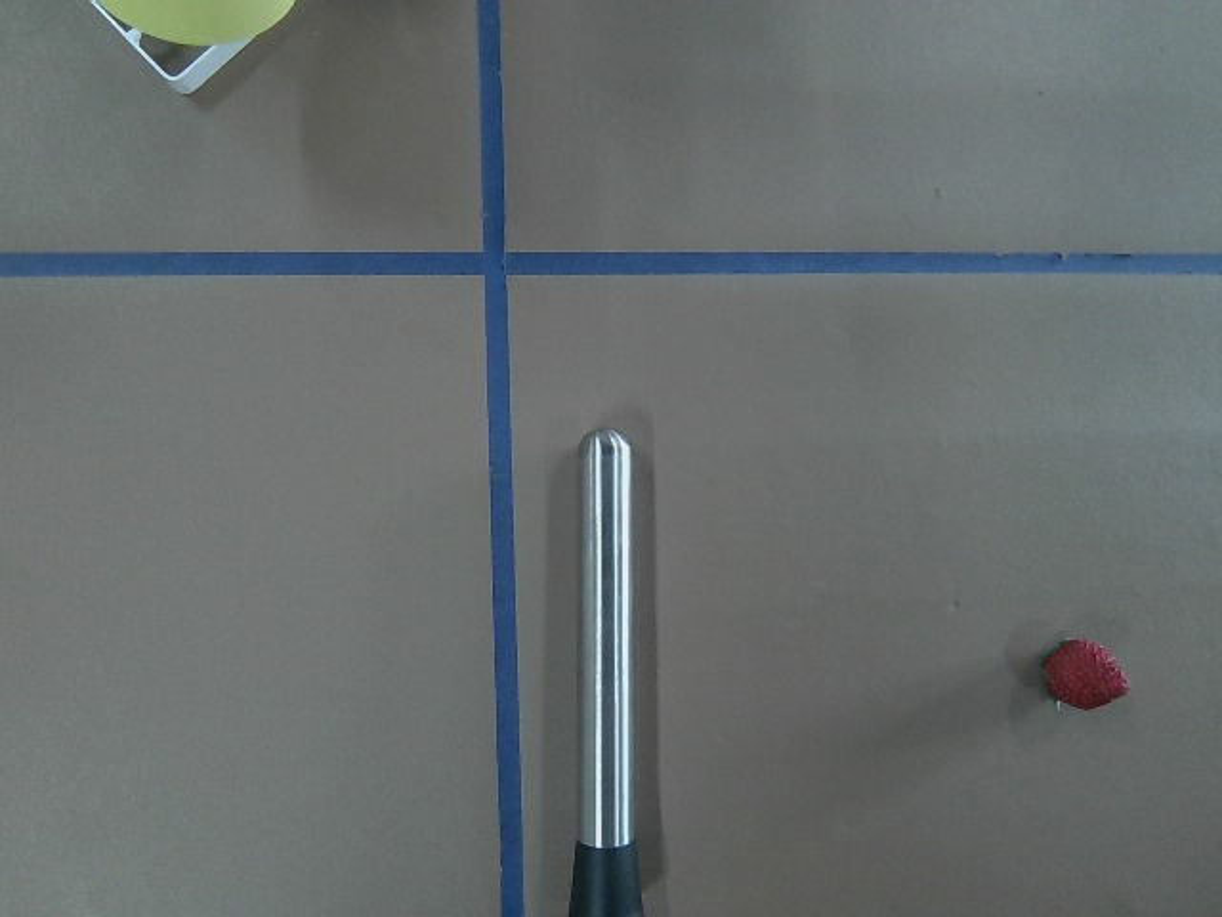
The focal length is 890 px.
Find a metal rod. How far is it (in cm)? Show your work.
Pixel: (604, 677)
Edges: (606, 430), (606, 847)
Size in the image = 847 − 430 = 417 px
True size ≈ 17.3 cm
Depth = focal length × true size / size in the image = 890 × 17.3 / 417 = 36.9 cm
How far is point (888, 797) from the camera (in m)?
0.402
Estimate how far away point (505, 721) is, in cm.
38.3
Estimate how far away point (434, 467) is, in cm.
38.1
